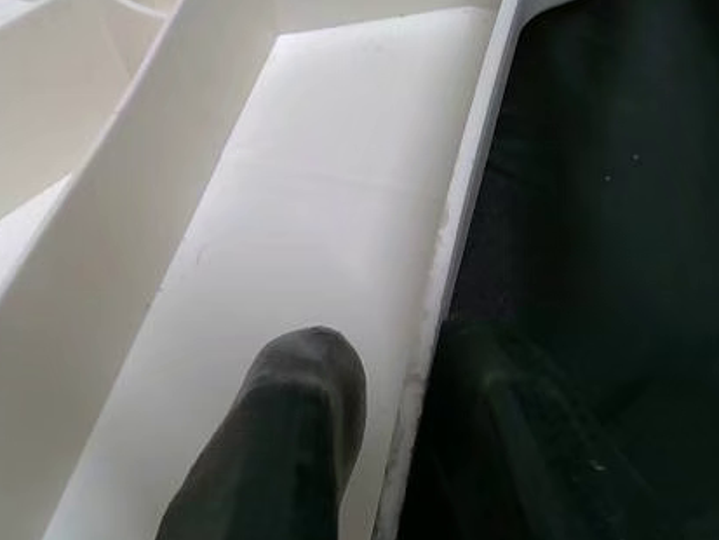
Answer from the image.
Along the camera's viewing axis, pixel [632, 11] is 185 mm out.
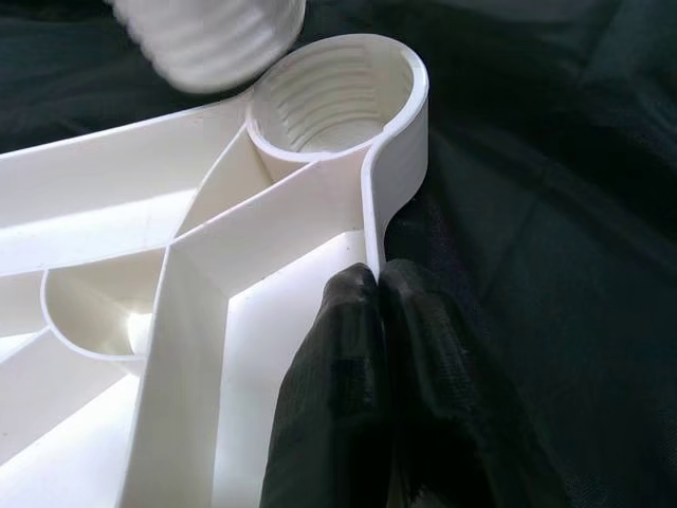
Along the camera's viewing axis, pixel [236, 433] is 123 mm out.
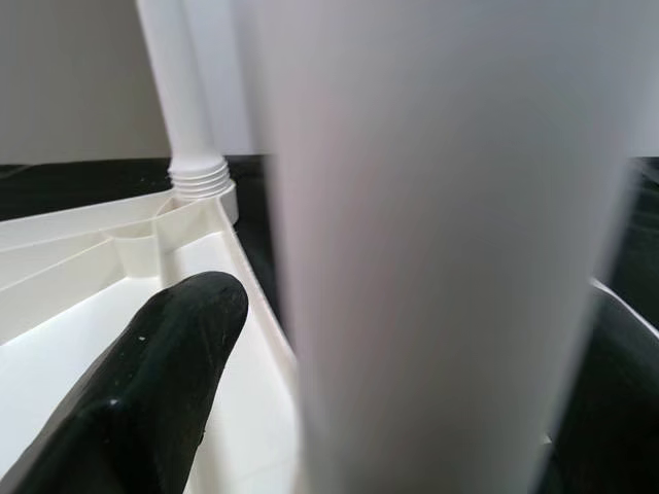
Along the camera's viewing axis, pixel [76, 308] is 272 mm out.
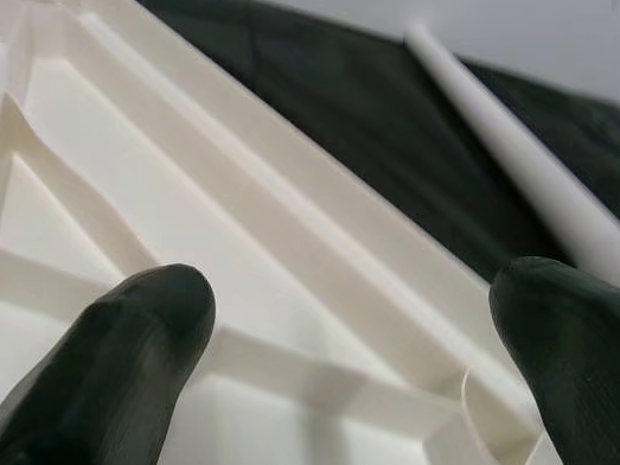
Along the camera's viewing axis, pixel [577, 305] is 73 mm out.
